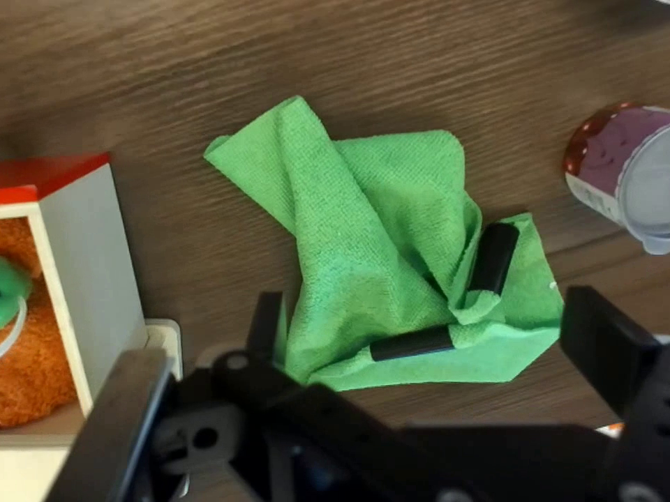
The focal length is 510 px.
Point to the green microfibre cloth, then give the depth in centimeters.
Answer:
(374, 252), 29.2 centimeters

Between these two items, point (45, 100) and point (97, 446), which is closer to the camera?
point (97, 446)

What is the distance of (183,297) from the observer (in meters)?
0.332

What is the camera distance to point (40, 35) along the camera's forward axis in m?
0.266

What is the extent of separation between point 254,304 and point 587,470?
27.2 centimetres

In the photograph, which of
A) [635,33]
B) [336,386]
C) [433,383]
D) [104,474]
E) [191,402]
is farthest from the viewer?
[433,383]

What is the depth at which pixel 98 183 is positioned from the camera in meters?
0.271

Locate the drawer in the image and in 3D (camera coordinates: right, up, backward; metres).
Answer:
(95, 272), at (-0.119, -0.011, -0.257)

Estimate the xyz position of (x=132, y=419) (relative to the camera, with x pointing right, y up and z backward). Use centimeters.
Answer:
(-3.7, -3.1, -9.4)

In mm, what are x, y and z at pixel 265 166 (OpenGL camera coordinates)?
(-38, 46, -283)

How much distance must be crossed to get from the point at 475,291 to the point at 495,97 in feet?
0.369

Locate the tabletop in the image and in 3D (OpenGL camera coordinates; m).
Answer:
[123, 91], at (-0.114, 0.086, -0.279)

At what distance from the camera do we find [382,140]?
283 millimetres

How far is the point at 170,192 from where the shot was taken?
0.992ft

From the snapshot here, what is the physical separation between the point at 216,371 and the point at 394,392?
0.290 m

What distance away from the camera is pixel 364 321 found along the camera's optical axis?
13.05 inches

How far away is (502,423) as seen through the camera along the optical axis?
40.0cm

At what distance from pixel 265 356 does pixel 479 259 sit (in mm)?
217

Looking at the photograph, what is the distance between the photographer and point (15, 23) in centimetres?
26.3

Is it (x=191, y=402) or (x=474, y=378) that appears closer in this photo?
(x=191, y=402)
